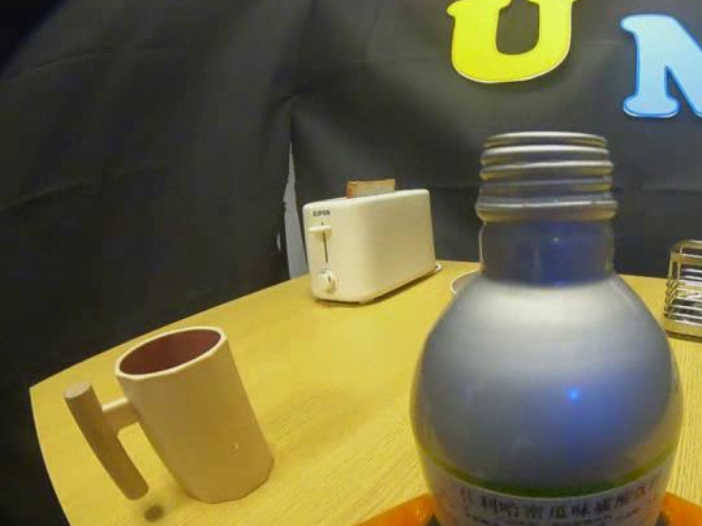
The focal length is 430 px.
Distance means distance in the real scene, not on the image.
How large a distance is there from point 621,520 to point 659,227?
717 millimetres

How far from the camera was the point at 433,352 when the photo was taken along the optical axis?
8.5 centimetres

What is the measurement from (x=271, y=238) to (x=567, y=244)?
47.58 inches

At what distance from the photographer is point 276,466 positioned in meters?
0.28

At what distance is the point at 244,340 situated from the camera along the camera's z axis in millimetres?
593

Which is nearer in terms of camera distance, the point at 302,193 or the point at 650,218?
the point at 650,218

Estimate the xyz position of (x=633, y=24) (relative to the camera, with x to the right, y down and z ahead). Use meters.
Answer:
(0.442, -0.568, 0.574)

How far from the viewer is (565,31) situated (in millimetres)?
670

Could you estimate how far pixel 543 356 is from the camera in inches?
2.62

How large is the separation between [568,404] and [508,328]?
19mm

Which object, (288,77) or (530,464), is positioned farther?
(288,77)

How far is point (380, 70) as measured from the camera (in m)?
1.00

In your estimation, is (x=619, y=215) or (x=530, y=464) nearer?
(x=530, y=464)

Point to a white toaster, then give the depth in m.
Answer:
(367, 241), 0.630 m

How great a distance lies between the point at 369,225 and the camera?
2.081 ft

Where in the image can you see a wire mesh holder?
[700, 289]

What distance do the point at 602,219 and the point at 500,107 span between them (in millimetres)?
828

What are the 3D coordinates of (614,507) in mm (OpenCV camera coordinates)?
(48, 57, 60)

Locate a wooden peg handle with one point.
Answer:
(108, 444)

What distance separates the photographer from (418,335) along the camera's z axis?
477mm
